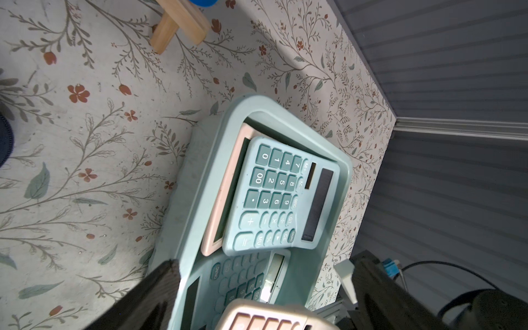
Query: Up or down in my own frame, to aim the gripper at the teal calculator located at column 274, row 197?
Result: down
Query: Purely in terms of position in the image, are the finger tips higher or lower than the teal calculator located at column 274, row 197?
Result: lower
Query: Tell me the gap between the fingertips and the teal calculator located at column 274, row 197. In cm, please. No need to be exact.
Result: 11 cm
